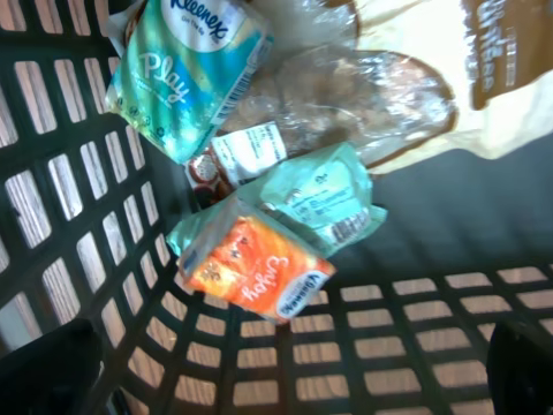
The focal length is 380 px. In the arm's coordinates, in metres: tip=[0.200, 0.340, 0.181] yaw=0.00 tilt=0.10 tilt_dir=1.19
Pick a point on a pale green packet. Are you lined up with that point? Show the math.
Pale green packet: pixel (313, 190)
Where the gripper would land: (266, 190)
Offset right in the picture ~ 0.027 m
Offset up in the picture ~ 0.000 m
Picture right, in the arm's axes = (cos(yaw), sin(yaw)) = (cos(0.00), sin(0.00)) = (1.000, 0.000)
Picture up, in the arm's axes = (-sin(yaw), cos(yaw)) = (0.000, 1.000)
Move = offset right * picture right + offset up * picture up = 0.027 * (1.000, 0.000) + 0.000 * (0.000, 1.000) = (0.027, 0.000) m
Goal = tip + move = (0.200, 0.340) + (0.027, 0.000) = (0.227, 0.340) m
Distance to move = sqrt(0.027**2 + 0.000**2) = 0.027 m
Lined up (within 0.02 m)? 0.027 >= 0.02, so no
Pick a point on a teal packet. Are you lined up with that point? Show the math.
Teal packet: pixel (198, 46)
Where the gripper would land: (266, 190)
Offset right in the picture ~ -0.030 m
Offset up in the picture ~ 0.073 m
Picture right, in the arm's axes = (cos(yaw), sin(yaw)) = (cos(0.00), sin(0.00)) = (1.000, 0.000)
Picture up, in the arm's axes = (-sin(yaw), cos(yaw)) = (0.000, 1.000)
Move = offset right * picture right + offset up * picture up = -0.030 * (1.000, 0.000) + 0.073 * (0.000, 1.000) = (-0.030, 0.073) m
Goal = tip + move = (0.200, 0.340) + (-0.030, 0.073) = (0.170, 0.413) m
Distance to move = sqrt((-0.030)**2 + 0.073**2) = 0.079 m
Lined up (within 0.02 m)? 0.079 >= 0.02, so no
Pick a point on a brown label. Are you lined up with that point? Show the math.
Brown label: pixel (519, 36)
Where the gripper would land: (266, 190)
Offset right in the picture ~ 0.129 m
Offset up in the picture ~ 0.082 m
Picture right, in the arm's axes = (cos(yaw), sin(yaw)) = (cos(0.00), sin(0.00)) = (1.000, 0.000)
Picture up, in the arm's axes = (-sin(yaw), cos(yaw)) = (0.000, 1.000)
Move = offset right * picture right + offset up * picture up = 0.129 * (1.000, 0.000) + 0.082 * (0.000, 1.000) = (0.129, 0.082) m
Goal = tip + move = (0.200, 0.340) + (0.129, 0.082) = (0.329, 0.422) m
Distance to move = sqrt(0.129**2 + 0.082**2) = 0.153 m
Lined up (within 0.02 m)? 0.153 >= 0.02, so no
